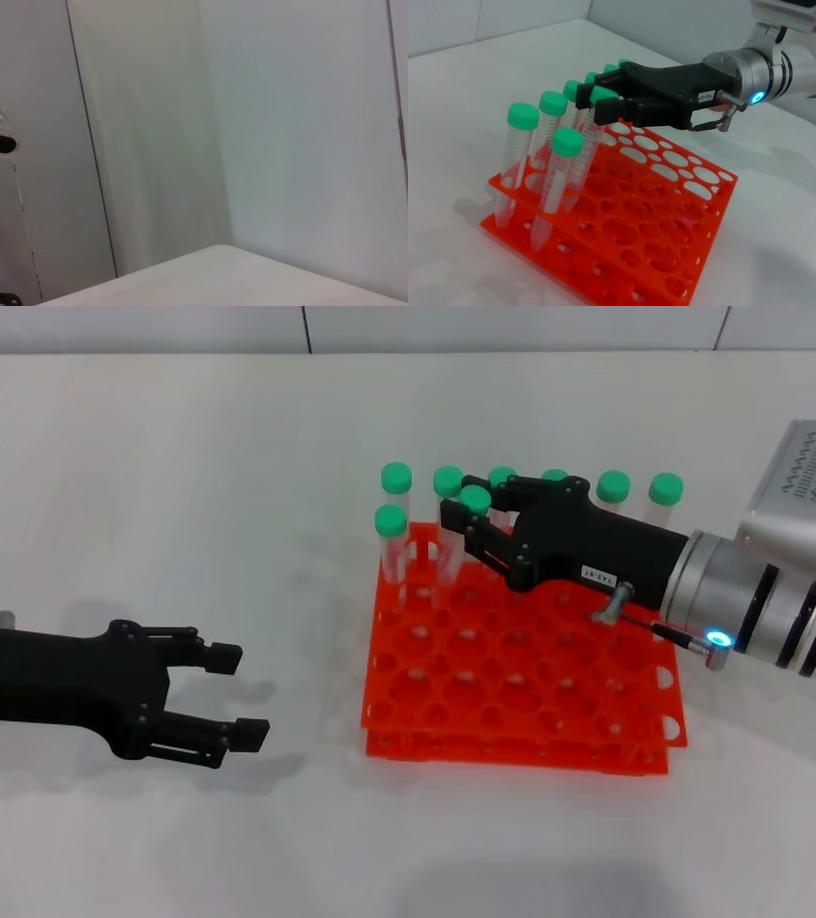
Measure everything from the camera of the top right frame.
- Distance (pixel (618, 153), the tube at (589, 136)): 9 centimetres
- Distance (the rack at (663, 211), pixel (667, 279)): 8 centimetres
- Distance (pixel (567, 30), pixel (707, 164)): 50 centimetres
